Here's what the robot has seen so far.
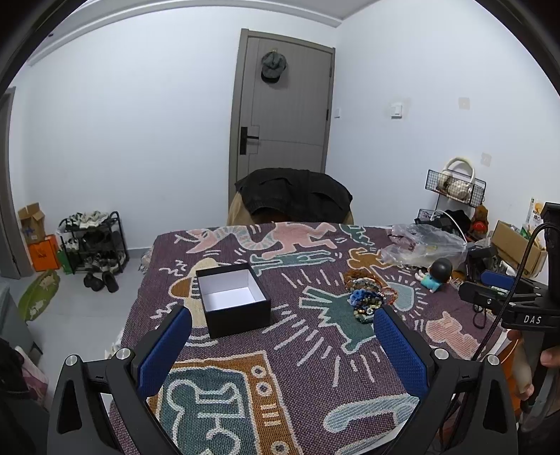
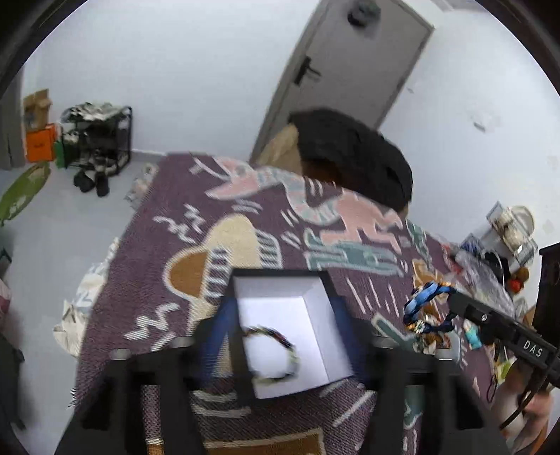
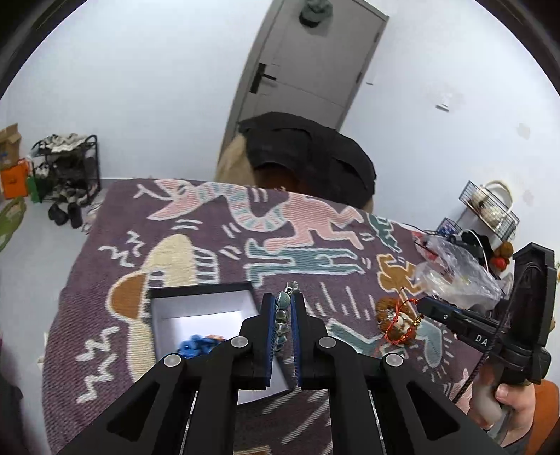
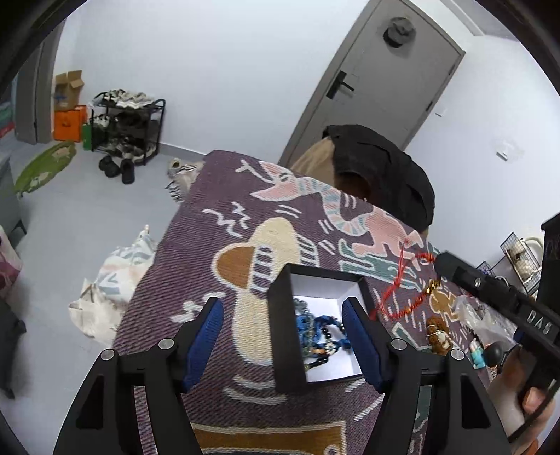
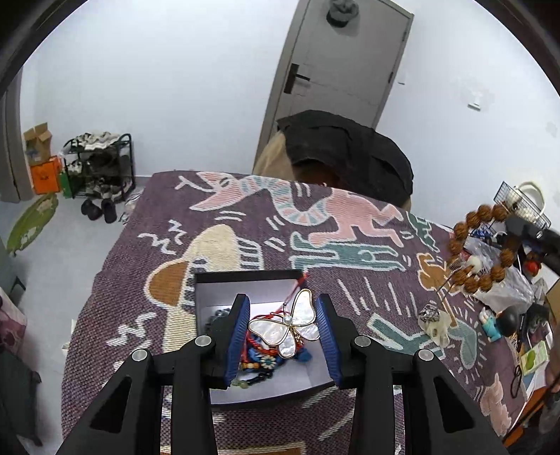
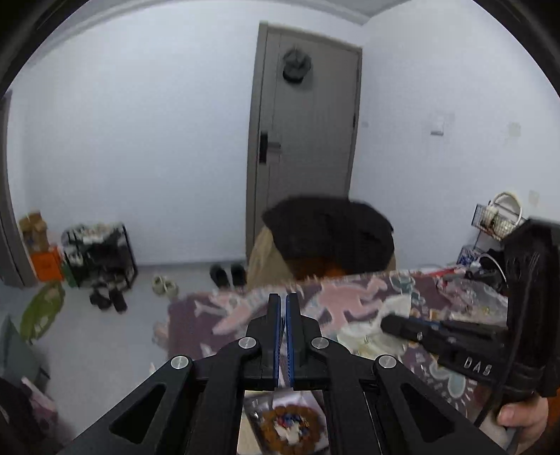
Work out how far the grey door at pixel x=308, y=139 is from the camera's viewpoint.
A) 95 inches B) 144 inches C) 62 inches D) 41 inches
C)
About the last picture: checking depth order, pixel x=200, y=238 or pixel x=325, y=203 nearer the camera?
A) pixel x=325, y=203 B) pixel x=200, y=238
A)
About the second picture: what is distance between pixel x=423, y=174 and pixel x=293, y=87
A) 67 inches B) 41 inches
B)
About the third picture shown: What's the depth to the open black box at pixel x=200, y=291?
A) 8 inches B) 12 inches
A)
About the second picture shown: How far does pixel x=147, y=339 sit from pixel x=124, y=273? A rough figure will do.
3 inches.
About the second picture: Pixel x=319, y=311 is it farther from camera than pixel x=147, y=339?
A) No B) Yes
B)
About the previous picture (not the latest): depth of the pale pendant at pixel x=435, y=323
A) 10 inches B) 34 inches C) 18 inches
A)
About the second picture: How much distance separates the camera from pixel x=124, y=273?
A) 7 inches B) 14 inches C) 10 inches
A)
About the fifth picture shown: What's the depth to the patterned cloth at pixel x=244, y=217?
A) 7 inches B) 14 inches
B)
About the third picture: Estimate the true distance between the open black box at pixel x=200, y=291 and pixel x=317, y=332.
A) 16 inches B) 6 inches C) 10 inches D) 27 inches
B)
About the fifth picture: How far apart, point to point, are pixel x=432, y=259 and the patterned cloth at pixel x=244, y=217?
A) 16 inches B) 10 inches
A)
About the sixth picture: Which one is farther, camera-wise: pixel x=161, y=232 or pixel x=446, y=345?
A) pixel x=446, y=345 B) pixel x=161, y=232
B)
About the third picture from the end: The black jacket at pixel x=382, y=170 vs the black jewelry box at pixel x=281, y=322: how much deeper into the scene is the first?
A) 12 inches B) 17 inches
B)
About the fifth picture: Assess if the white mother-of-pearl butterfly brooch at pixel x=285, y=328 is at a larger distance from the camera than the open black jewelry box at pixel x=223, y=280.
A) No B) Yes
A)
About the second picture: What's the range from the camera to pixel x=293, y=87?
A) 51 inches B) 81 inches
A)
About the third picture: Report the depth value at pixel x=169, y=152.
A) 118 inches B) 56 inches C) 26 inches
B)
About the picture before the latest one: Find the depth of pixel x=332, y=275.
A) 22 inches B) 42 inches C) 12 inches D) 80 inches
C)
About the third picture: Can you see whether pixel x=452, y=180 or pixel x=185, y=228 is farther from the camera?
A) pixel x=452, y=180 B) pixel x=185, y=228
A)
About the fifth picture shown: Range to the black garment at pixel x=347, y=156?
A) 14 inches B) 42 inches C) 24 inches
C)
